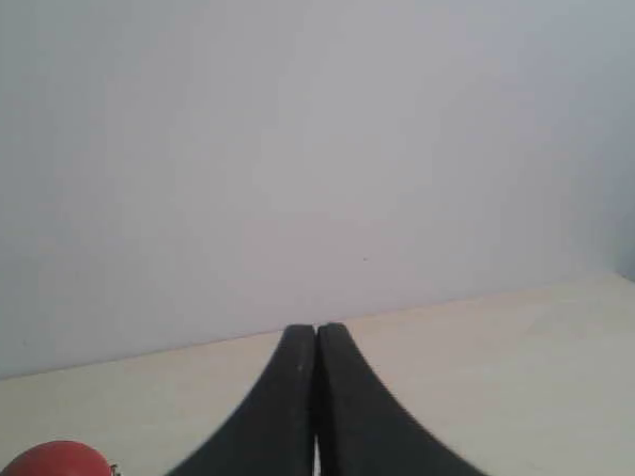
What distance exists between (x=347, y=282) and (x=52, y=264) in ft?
1.181

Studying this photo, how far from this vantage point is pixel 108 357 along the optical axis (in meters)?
0.684

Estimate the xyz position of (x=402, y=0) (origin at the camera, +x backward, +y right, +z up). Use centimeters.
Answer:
(-56.8, 9.2, 25.9)

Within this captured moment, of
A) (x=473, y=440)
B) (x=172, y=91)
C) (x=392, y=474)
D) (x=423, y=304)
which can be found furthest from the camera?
(x=423, y=304)

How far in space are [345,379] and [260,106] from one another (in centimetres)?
53.2

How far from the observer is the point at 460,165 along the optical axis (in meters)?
0.653

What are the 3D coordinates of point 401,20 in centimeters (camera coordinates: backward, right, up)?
(-57.7, 9.2, 24.0)

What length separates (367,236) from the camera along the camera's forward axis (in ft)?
2.199

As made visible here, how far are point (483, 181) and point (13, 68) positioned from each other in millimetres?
546

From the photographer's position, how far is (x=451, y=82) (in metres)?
0.612

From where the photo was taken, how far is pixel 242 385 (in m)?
0.590

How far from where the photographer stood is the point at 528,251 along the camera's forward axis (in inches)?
27.68

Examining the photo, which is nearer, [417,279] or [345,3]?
[345,3]

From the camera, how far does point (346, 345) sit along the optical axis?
0.339ft

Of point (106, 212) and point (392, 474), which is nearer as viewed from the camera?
point (392, 474)

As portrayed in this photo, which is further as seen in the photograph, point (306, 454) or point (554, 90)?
point (554, 90)

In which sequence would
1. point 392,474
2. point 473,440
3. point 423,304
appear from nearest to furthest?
point 392,474 < point 473,440 < point 423,304

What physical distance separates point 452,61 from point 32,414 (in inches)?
24.42

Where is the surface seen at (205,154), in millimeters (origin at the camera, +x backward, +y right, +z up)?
(-601, -129, 97)

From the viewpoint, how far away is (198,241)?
64.2 cm

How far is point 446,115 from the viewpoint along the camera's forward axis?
62.7 centimetres

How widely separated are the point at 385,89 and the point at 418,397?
0.337 metres

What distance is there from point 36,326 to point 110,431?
0.642 feet
